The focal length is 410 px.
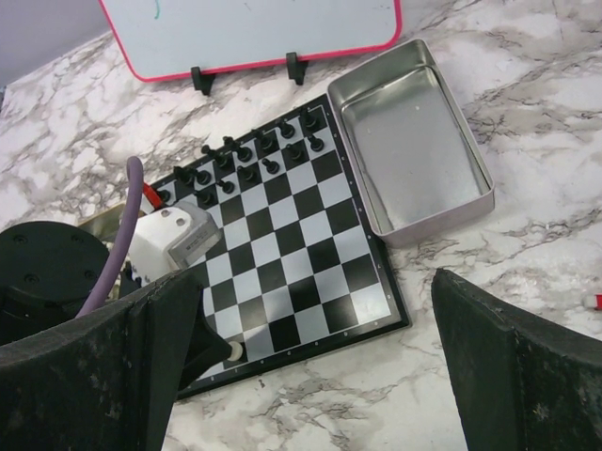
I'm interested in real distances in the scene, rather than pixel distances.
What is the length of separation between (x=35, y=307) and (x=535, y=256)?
0.367 metres

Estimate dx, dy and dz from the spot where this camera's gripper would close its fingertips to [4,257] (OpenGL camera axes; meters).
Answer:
(-0.150, 0.004, -0.059)

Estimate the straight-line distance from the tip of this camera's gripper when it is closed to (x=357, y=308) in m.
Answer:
0.254

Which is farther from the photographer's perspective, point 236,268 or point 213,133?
point 213,133

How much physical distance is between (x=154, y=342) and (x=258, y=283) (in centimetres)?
33.3

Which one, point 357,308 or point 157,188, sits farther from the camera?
point 157,188

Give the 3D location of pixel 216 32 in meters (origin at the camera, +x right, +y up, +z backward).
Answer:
(-0.107, 0.248, -0.530)

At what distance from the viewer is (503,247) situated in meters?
0.362

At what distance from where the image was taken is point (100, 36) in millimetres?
767

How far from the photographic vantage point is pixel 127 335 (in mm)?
101

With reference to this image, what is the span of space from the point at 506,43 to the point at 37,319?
1.547 feet

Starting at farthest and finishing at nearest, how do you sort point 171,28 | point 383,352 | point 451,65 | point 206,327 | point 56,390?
1. point 171,28
2. point 451,65
3. point 383,352
4. point 206,327
5. point 56,390

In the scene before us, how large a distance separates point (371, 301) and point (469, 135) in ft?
0.601

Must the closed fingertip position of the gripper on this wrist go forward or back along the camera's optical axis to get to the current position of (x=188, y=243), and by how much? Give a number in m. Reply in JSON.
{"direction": "forward", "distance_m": 0.149}

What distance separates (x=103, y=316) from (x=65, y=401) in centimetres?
2.5

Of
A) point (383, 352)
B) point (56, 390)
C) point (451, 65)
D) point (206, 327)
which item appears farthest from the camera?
point (451, 65)

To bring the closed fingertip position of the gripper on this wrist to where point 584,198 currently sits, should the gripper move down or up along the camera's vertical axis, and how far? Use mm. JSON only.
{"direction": "up", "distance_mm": 44}

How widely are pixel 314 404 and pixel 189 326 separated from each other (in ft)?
0.970

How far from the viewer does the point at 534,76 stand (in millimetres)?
394

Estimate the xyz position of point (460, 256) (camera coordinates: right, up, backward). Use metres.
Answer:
(0.151, -0.030, -0.377)

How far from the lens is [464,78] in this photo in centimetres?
42.7

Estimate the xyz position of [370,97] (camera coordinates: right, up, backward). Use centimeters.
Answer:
(8.0, 14.8, -46.7)

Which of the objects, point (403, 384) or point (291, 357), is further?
point (291, 357)

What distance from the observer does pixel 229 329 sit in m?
0.447

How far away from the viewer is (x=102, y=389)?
9.1 centimetres

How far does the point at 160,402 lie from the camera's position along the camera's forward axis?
120mm

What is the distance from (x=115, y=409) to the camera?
0.096m
